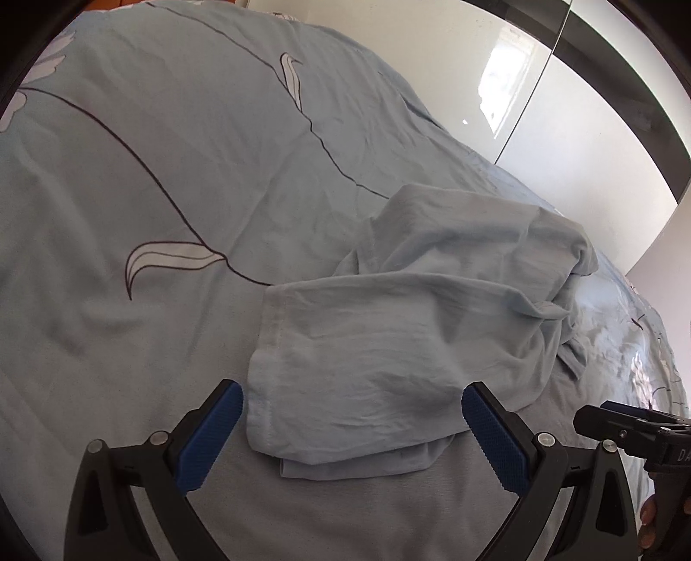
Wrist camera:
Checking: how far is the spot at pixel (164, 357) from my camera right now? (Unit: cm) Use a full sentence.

The camera's distance to the spot at pixel (164, 357) comes out to 13.0 centimeters.

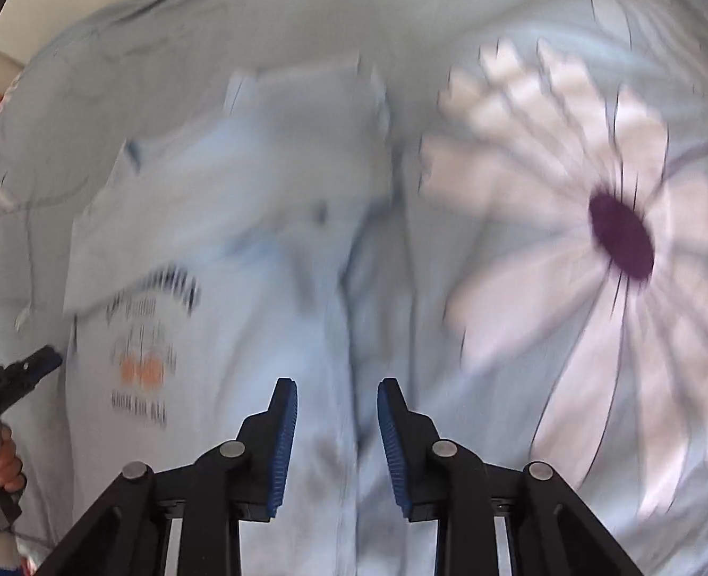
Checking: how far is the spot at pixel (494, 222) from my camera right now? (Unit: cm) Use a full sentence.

The camera's distance to the spot at pixel (494, 222) comes out to 13.4 centimeters.

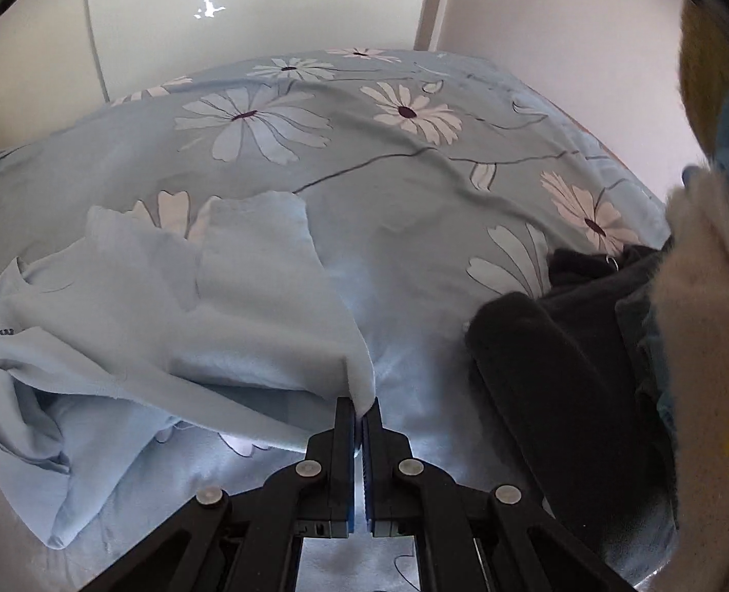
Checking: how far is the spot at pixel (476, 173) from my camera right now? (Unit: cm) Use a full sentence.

The camera's distance to the spot at pixel (476, 173) comes out to 25.3 centimeters.

